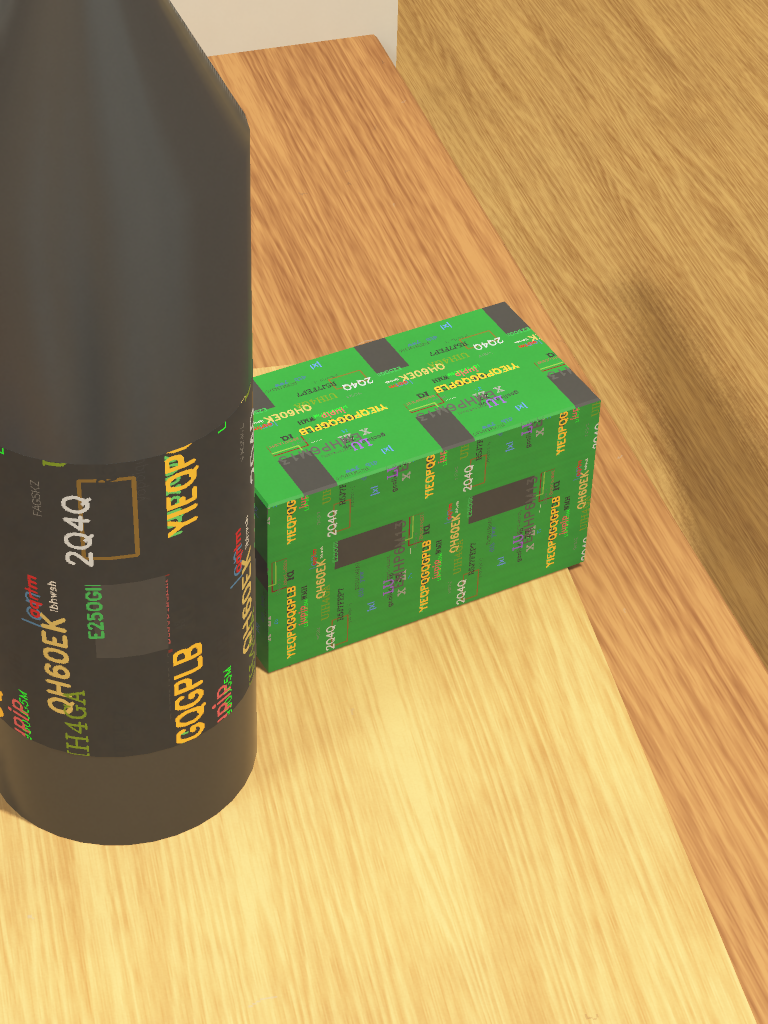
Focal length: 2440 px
Please report the distance between the lens and the box located at (414, 479). No need to be exact. Roughly 0.81 metres.
Determine whether point (208, 42) or point (292, 474) is closer to the camera. Point (292, 474), by the look of it.
distance camera point (588, 959)
No need to be exact. Its depth is about 0.74 metres.
